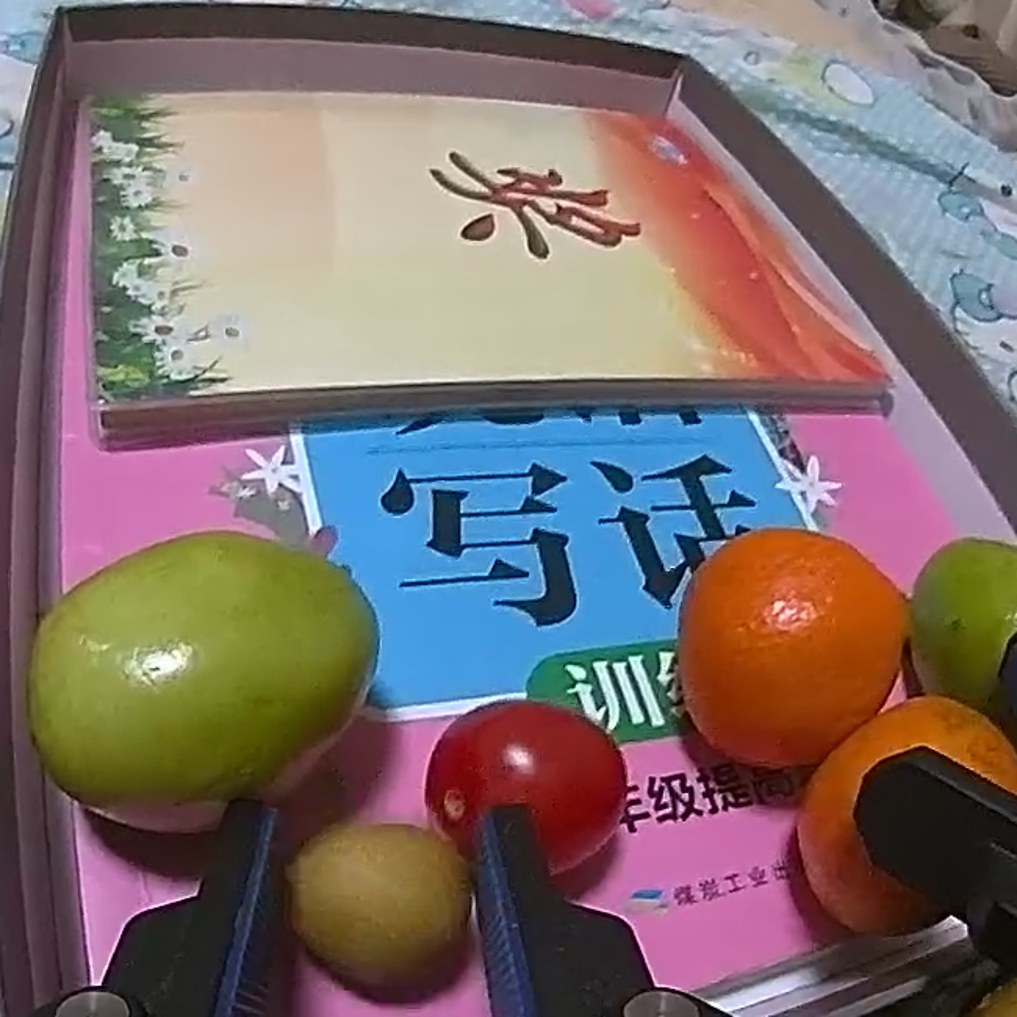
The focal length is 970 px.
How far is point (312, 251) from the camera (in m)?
0.217
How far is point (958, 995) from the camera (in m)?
0.146
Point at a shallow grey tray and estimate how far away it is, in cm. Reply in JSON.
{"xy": [21, 391], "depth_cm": 16.7}
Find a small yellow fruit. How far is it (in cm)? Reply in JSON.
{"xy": [377, 908], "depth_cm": 11.8}
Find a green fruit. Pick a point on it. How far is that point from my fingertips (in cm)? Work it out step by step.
Where the fingertips would meet: pixel (385, 836), depth ≈ 13.1 cm
Green fruit: pixel (201, 681), depth ≈ 11.8 cm
Ahead = object depth − fingertip depth = 11.8 − 13.1 = -1.3 cm
Right of the fingertips ≈ -2.3 cm
Down from the fingertips ≈ -2.3 cm
Total distance = √(ahead² + right² + down²) = √((-1.3)² + (-2.3)² + (-2.3)²) = 3.5 cm
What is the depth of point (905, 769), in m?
0.113
